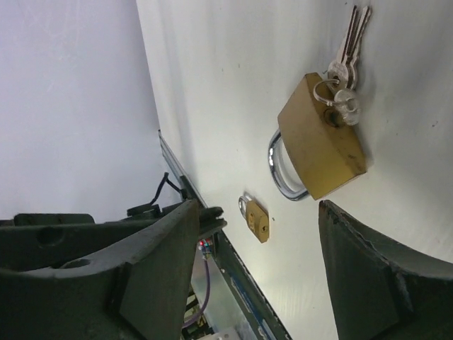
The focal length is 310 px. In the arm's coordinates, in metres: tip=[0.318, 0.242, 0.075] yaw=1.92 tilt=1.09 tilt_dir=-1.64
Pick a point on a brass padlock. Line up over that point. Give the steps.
Brass padlock: at (323, 149)
Where the gripper would land: (340, 177)
Error right in the image ~ -0.012 m
Error up in the image ~ 0.014 m
Image right, in the arm's axes = (cos(yaw), sin(yaw)) = (cos(1.92), sin(1.92)) = (-0.342, 0.940)
Image up, in the arm's axes = (-sin(yaw), cos(yaw)) = (-0.940, -0.342)
Move = error right * image right + error up * image up = -0.012 * (-0.342, 0.940) + 0.014 * (-0.940, -0.342) = (-0.009, -0.016) m
New position = tip + move = (0.318, 0.242) + (-0.009, -0.016) = (0.309, 0.226) m
Distance to move = sqrt((-0.009)**2 + (-0.016)**2) = 0.018 m
Lined up to begin with (within 0.02 m)? 0.018 < 0.02, so yes
